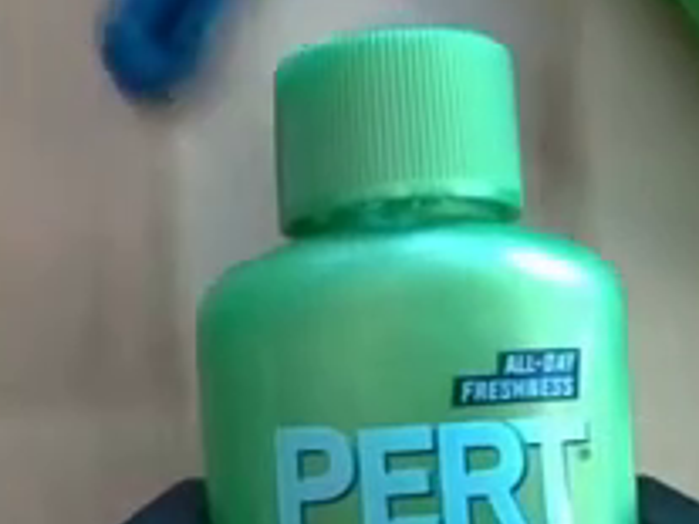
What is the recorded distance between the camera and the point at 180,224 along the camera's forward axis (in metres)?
0.113

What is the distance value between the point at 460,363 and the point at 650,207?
0.043 metres

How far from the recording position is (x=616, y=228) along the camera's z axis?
0.377 feet

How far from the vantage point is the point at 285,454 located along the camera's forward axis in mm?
84

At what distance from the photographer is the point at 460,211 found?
0.091m

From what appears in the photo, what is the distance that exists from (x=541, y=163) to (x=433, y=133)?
0.092 feet

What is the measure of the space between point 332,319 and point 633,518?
1.23 inches

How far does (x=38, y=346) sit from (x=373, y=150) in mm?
43

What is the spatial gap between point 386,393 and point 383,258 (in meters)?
0.011

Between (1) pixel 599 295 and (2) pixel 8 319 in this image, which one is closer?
(1) pixel 599 295

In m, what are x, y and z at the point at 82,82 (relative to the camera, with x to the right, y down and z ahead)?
(-0.028, -0.018, 0.114)

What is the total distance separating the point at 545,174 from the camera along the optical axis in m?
0.115

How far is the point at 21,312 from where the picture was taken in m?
0.111

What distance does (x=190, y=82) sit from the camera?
115mm

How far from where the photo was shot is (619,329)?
0.298ft

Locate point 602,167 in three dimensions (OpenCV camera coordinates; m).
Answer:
(0.026, -0.010, 0.116)

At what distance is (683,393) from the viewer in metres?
0.113

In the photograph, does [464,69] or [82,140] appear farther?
[82,140]

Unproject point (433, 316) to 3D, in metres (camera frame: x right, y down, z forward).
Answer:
(0.006, 0.004, 0.083)
